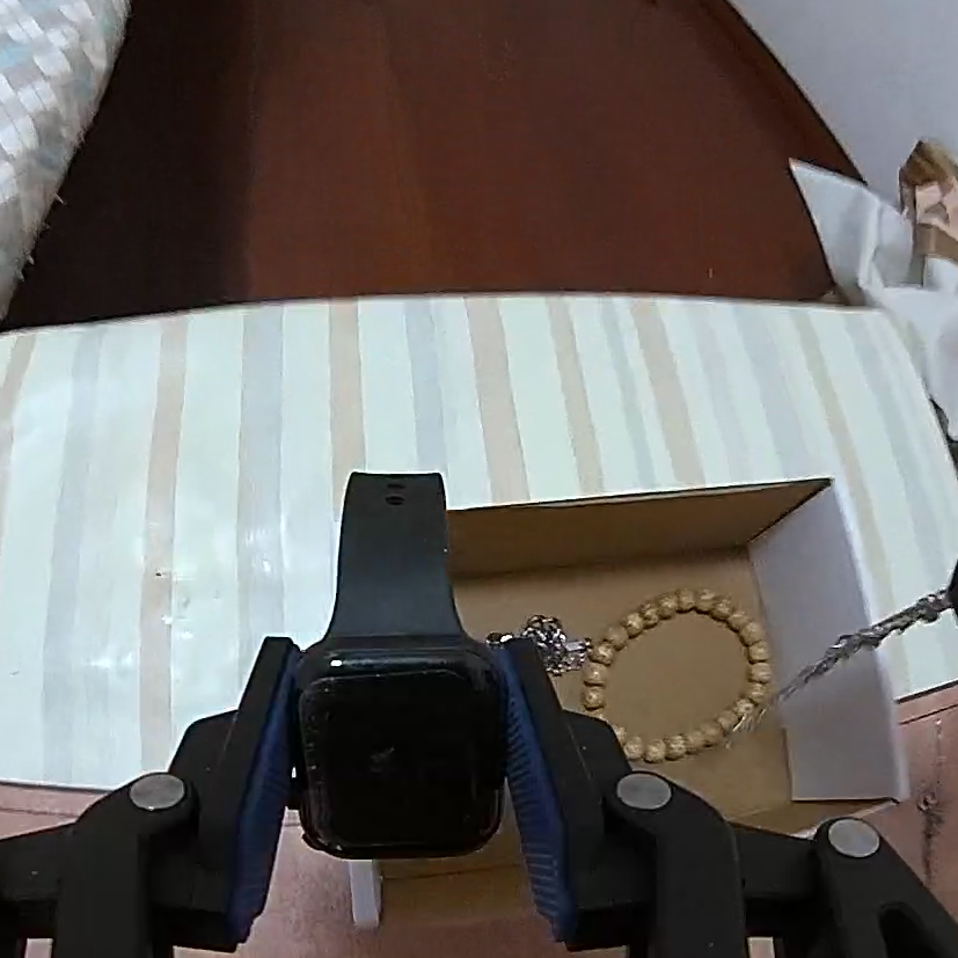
Would a ruler show the black smartwatch at pixel <400, 701> as wider than 0.01 metres? Return a boolean.
True
distance from camera to the striped cloth at pixel <103, 507>?
0.284 metres.
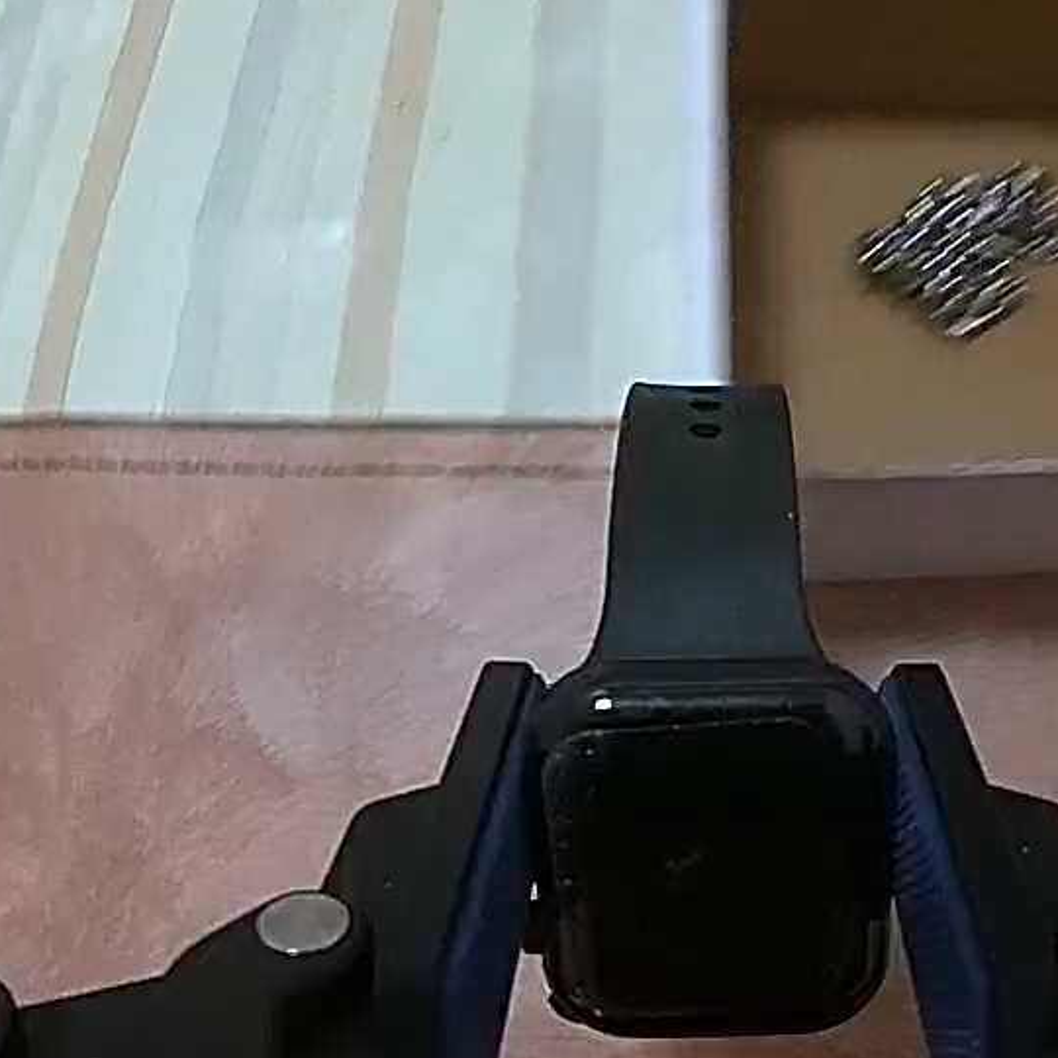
distance from camera to the black smartwatch at pixel <714, 770>?
0.102 metres.
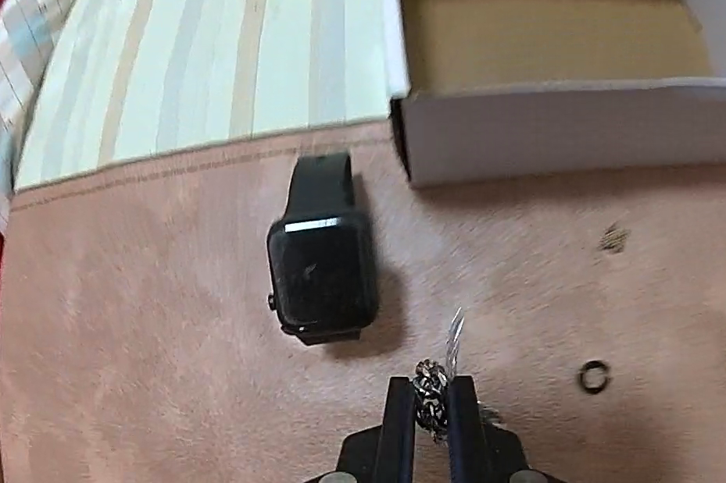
distance from camera to the black smartwatch at pixel <321, 254>?
0.156 metres.
